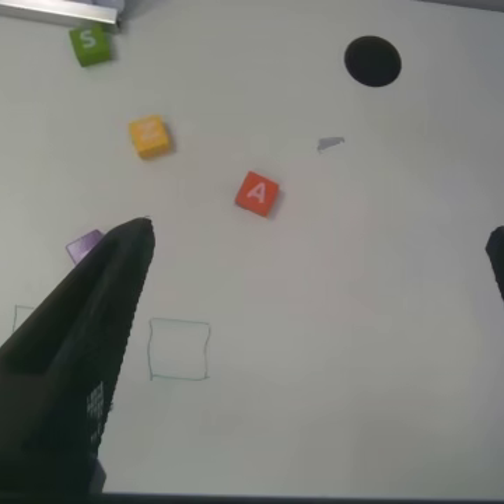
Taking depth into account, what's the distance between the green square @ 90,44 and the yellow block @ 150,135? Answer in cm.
Around 10.6 cm, point to point.

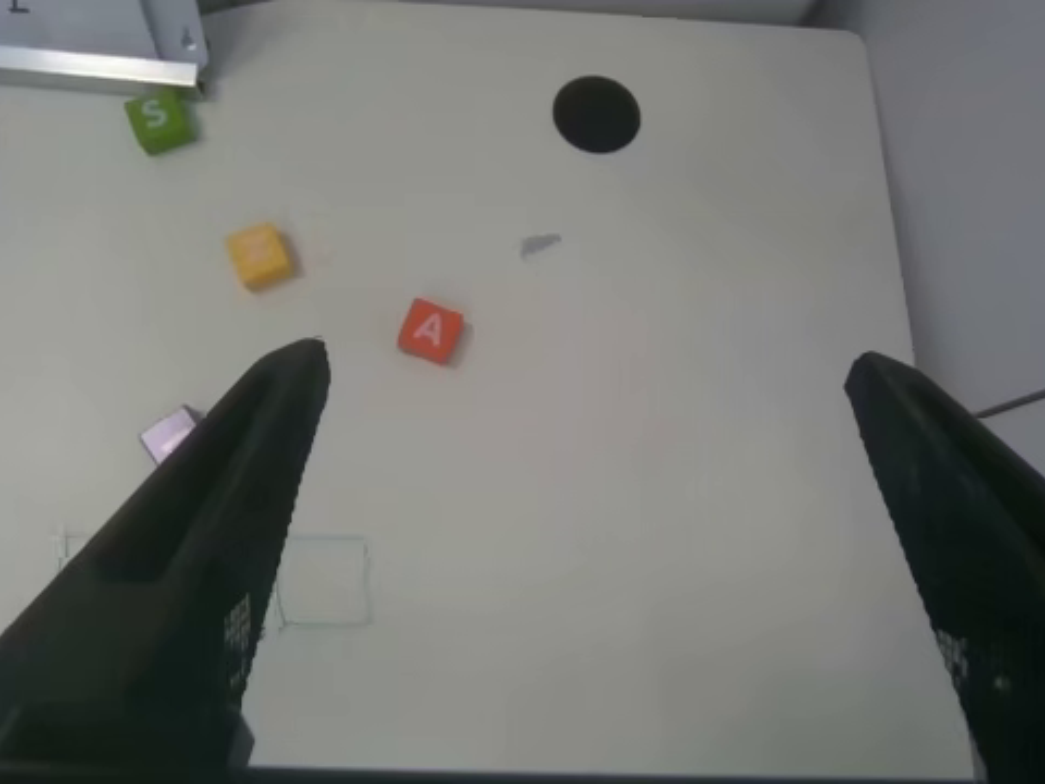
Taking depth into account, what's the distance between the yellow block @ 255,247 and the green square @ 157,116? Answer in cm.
Around 10.5 cm, point to point.

